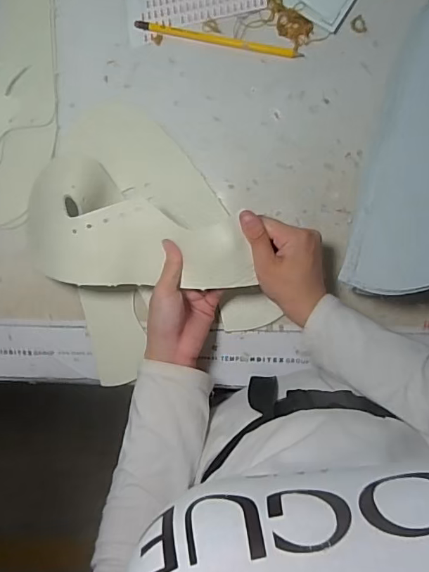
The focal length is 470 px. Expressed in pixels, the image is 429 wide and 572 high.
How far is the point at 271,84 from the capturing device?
492 mm

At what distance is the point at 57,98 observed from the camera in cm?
51.6

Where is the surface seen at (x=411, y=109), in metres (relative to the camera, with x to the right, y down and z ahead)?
(0.171, -0.153, 0.409)

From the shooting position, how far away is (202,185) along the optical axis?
0.50 m

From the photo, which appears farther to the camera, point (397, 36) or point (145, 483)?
point (397, 36)

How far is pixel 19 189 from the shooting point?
1.708 feet

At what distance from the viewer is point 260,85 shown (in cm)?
49.2

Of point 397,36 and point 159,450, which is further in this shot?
point 397,36

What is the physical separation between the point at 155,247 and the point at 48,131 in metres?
0.19

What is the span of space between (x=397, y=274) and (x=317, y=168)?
14.5cm

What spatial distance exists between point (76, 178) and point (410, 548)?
1.331 ft

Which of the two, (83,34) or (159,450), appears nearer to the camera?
(159,450)

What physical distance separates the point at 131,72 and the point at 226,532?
18.15 inches

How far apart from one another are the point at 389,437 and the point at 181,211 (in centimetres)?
30.3

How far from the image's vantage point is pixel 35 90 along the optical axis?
51.4 centimetres

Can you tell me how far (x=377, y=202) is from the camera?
0.42m

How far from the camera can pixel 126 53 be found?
0.51m

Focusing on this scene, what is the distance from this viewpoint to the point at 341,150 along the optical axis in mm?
482

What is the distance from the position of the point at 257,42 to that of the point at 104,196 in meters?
0.22

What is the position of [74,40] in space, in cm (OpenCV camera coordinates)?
(-15.3, -26.7, 51.5)

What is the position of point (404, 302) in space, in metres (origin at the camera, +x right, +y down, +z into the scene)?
(0.193, 0.017, 0.474)
